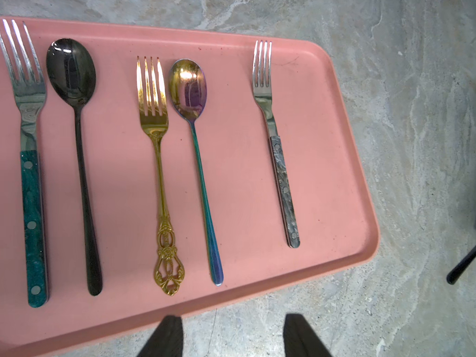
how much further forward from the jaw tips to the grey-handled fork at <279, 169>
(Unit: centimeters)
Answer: 17.8 centimeters.
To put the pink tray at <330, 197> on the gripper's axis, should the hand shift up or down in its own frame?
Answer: Down.
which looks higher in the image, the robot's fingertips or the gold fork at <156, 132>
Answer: The gold fork at <156, 132>.
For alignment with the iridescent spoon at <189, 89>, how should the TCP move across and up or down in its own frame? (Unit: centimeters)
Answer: 4.5 centimeters left / 6.8 centimeters up.
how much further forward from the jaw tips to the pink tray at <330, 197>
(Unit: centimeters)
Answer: 18.2 centimeters.
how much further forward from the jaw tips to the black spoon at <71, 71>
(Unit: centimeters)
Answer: 16.9 centimeters.
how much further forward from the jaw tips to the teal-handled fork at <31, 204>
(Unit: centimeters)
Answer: 9.9 centimeters.
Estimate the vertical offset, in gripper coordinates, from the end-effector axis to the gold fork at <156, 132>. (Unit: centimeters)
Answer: 3.2 centimeters up.
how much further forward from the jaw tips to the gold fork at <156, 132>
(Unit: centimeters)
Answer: 16.8 centimeters.
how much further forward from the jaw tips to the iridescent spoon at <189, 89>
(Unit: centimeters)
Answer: 18.7 centimeters.
